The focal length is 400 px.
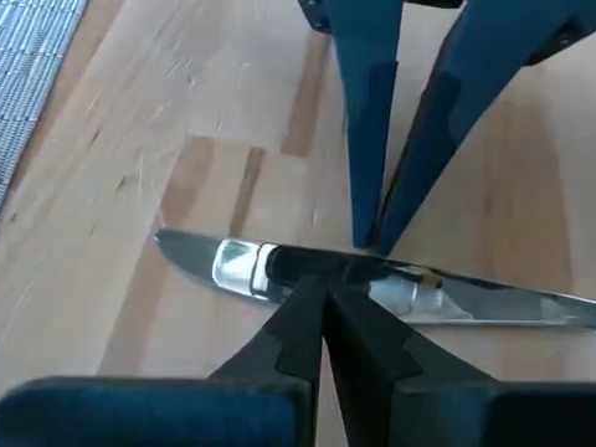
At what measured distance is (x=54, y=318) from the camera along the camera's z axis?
10.5 centimetres

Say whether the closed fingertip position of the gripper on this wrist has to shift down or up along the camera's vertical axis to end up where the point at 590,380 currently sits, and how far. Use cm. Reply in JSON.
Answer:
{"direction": "down", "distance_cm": 2.5}

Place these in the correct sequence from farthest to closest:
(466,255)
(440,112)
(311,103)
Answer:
(311,103) → (466,255) → (440,112)

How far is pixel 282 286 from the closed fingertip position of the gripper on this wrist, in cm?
1.2

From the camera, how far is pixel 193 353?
10.6 cm

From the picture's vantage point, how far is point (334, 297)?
92 mm

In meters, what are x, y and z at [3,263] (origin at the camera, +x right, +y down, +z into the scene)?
(-0.083, 0.011, 0.110)

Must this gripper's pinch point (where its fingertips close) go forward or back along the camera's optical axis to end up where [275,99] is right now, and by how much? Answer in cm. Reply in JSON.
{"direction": "forward", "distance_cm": 3.8}

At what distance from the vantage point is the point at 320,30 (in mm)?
138

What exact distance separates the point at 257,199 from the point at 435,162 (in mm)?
54

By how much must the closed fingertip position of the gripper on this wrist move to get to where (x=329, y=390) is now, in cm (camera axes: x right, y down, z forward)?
(0.2, 2.4, -0.4)

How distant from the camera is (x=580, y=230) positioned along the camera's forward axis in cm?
13.7

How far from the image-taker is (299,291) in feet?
0.312

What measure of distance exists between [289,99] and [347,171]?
3.6cm

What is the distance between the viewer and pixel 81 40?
0.150 m

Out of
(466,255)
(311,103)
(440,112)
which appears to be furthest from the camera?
(311,103)

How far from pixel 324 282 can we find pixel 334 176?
4.4cm

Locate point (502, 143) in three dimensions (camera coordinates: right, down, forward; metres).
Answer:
(0.075, -0.030, 0.150)

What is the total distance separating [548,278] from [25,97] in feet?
0.601

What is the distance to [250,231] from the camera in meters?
0.123

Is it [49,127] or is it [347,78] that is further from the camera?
[49,127]

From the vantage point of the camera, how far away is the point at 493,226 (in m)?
0.134

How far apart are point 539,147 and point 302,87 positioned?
9.1 cm

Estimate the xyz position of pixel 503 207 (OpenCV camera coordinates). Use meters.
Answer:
(0.070, -0.005, 0.138)

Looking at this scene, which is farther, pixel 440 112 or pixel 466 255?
pixel 466 255

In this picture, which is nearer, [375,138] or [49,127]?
[375,138]

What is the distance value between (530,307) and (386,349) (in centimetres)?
7.7
